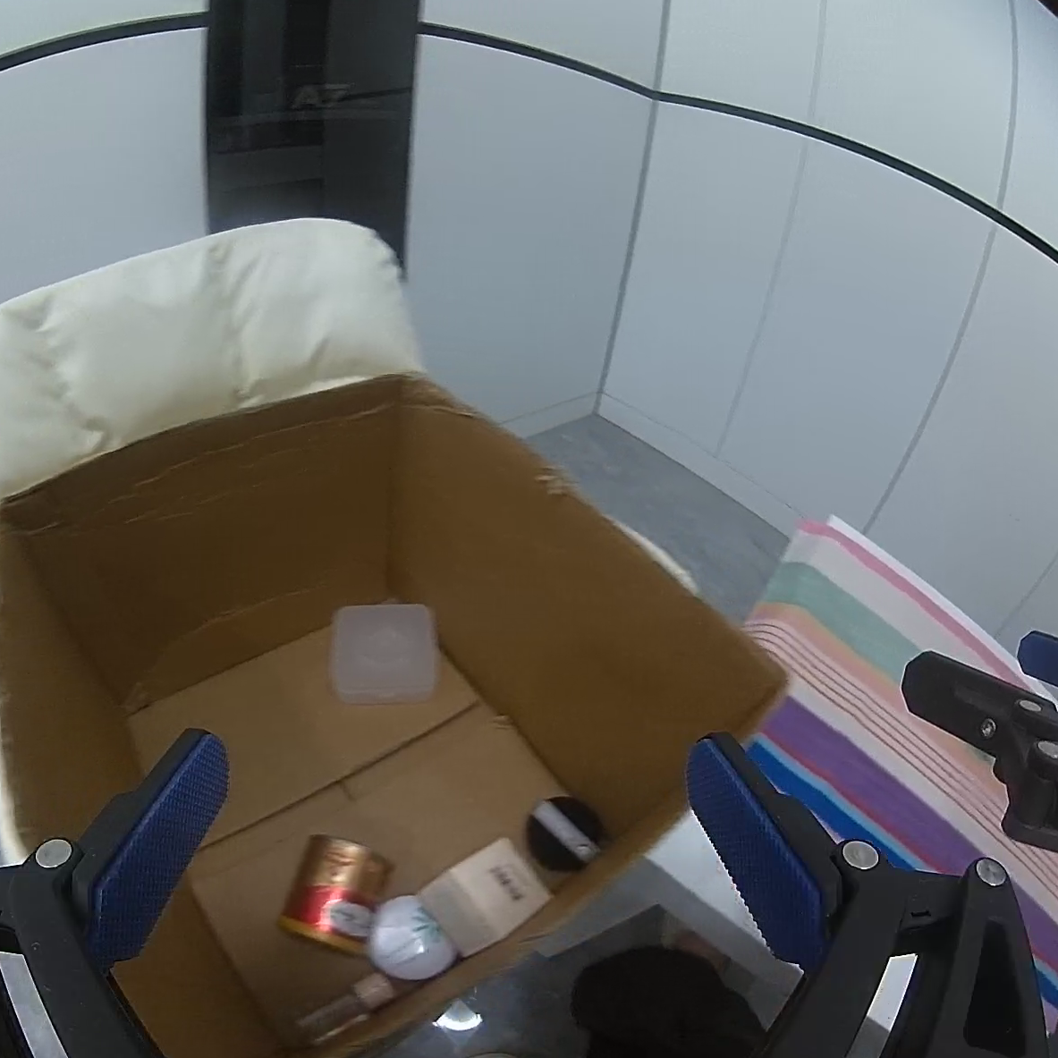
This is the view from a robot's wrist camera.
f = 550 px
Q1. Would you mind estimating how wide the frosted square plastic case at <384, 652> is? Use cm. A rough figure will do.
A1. 8 cm

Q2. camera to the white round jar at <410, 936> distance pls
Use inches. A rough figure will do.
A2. 11 in

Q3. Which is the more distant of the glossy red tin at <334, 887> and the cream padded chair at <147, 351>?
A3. the cream padded chair

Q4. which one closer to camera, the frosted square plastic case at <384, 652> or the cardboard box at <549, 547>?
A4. the cardboard box

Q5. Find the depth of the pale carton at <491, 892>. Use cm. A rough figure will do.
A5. 27 cm

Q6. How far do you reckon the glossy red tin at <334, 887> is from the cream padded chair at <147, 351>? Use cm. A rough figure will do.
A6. 43 cm

